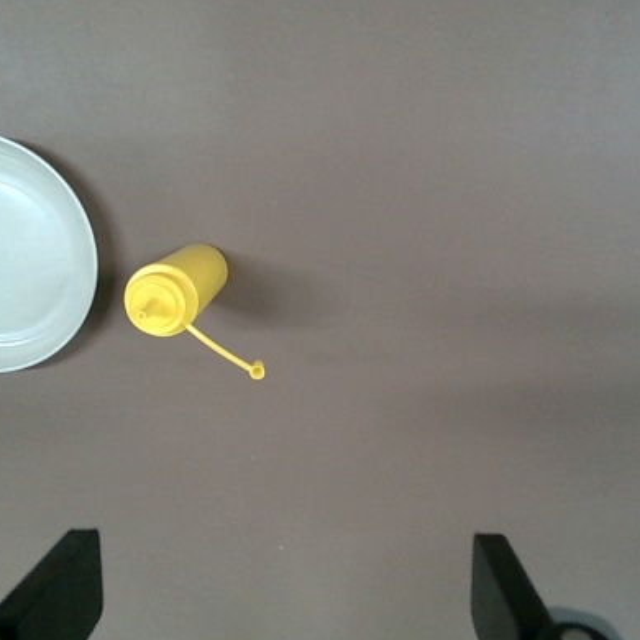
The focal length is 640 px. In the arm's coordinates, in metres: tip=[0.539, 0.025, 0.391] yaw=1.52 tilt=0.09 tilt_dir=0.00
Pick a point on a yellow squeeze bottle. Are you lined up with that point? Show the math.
Yellow squeeze bottle: at (171, 289)
Where the gripper would land: (314, 293)
Error right in the image: about -0.087 m
Error up in the image: about 0.030 m
Image right, in the arm's axes = (cos(yaw), sin(yaw)) = (cos(1.52), sin(1.52)) = (0.051, 0.999)
Image up, in the arm's axes = (-sin(yaw), cos(yaw)) = (-0.999, 0.051)
Move = error right * image right + error up * image up = -0.087 * (0.051, 0.999) + 0.030 * (-0.999, 0.051) = (-0.034, -0.085) m
Target = tip + move = (0.539, 0.025) + (-0.034, -0.085) = (0.505, -0.060) m
Distance to move = sqrt((-0.034)^2 + (-0.085)^2) = 0.092 m
Lined up (within 0.02 m)? 0.092 >= 0.02, so no
